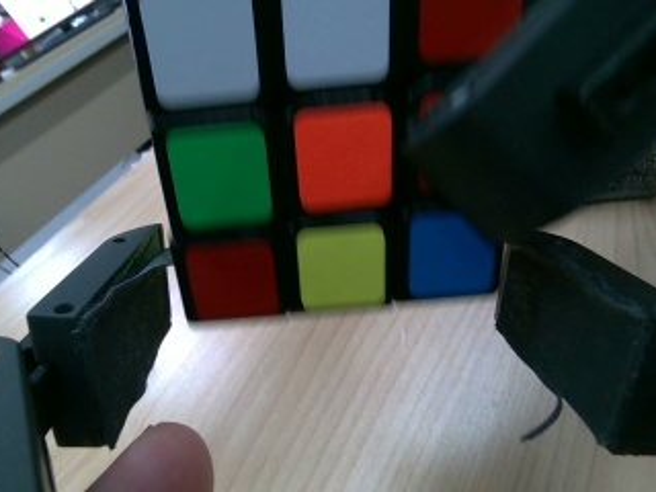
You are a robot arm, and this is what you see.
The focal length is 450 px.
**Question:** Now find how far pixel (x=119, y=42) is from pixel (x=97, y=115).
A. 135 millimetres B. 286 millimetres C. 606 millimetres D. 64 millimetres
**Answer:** B

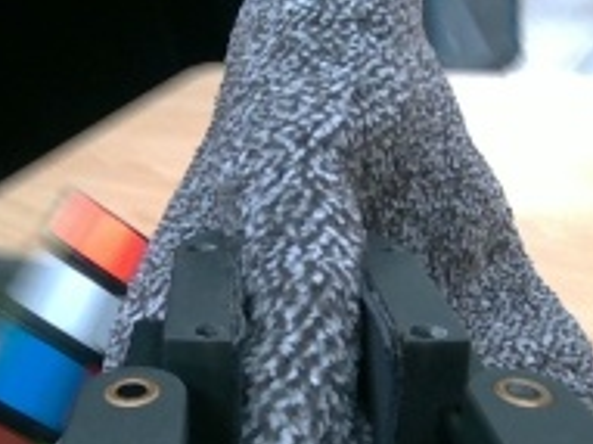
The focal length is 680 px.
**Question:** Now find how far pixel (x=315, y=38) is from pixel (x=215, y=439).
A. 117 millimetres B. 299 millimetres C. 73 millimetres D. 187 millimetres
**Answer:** C

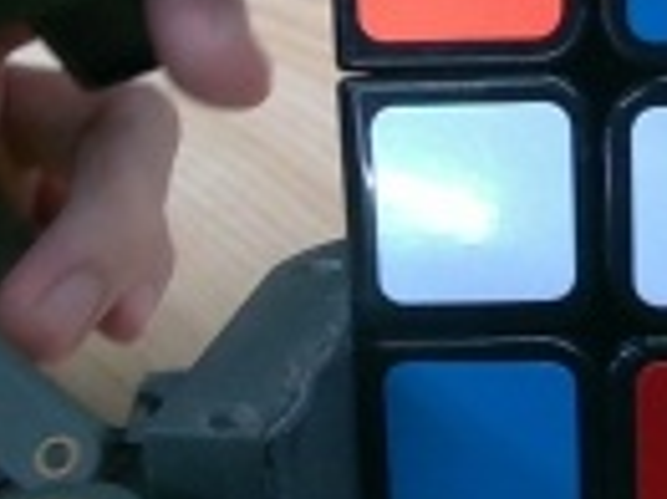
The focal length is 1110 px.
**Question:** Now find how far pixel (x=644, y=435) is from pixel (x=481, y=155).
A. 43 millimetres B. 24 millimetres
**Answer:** B

